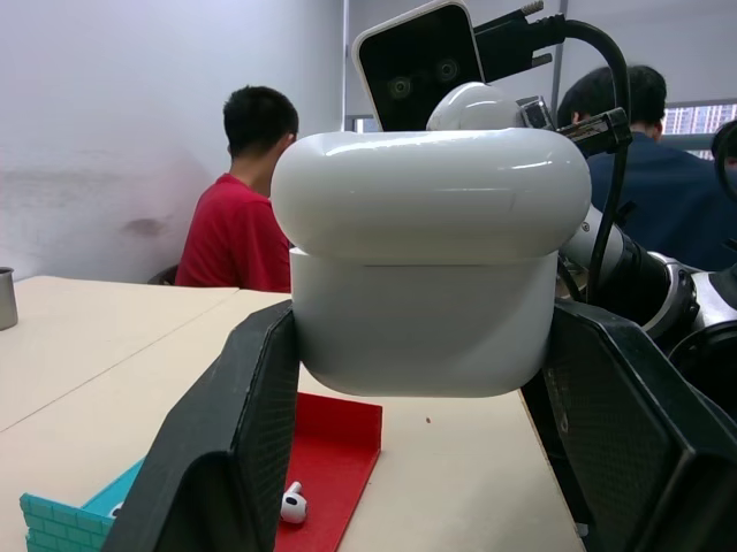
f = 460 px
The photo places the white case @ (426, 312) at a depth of 3.3 inches.
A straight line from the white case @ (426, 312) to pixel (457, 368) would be 0.5 inches long.
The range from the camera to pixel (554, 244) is 3.1 inches.
